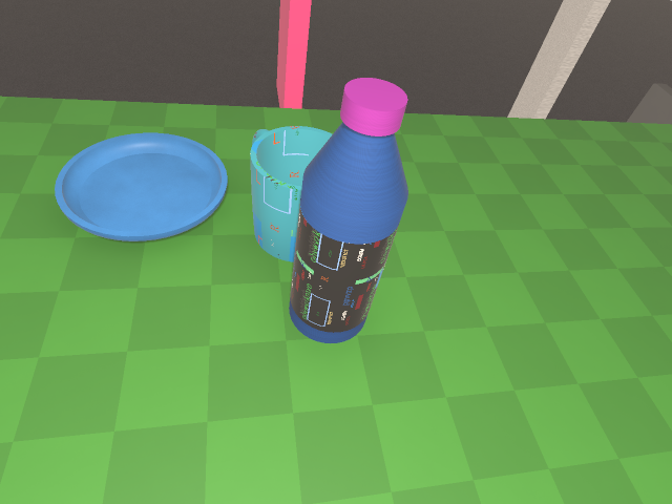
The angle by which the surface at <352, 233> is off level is 90°.
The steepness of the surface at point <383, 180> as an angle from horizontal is 65°.
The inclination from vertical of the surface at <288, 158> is 2°.
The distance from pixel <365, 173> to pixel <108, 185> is 27.1 centimeters.
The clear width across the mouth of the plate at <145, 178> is 12.6 centimeters.
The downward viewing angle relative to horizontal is 47°.
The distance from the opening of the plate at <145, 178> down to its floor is 1.3 centimeters.
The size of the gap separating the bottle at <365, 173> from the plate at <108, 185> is 9.5 centimeters.
